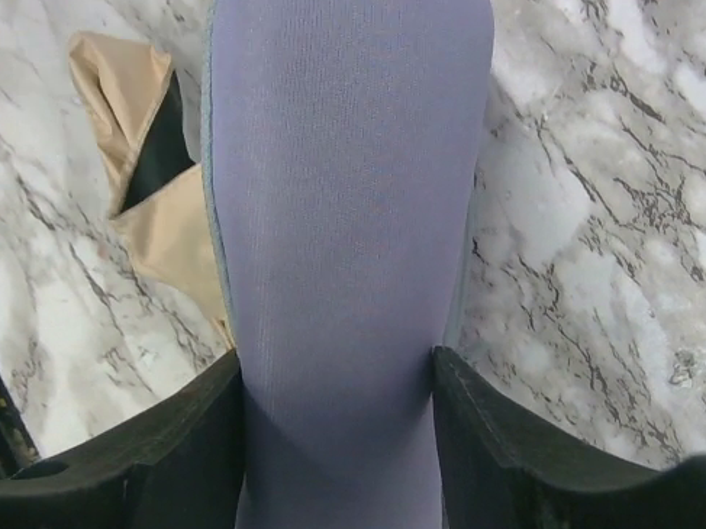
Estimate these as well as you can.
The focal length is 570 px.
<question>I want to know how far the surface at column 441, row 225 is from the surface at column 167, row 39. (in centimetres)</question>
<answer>15.8 cm.</answer>
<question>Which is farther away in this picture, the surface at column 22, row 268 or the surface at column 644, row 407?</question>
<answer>The surface at column 22, row 268.</answer>
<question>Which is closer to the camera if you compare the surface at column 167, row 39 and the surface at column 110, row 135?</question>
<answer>The surface at column 110, row 135.</answer>
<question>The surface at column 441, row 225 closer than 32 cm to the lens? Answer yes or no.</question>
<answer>Yes.</answer>
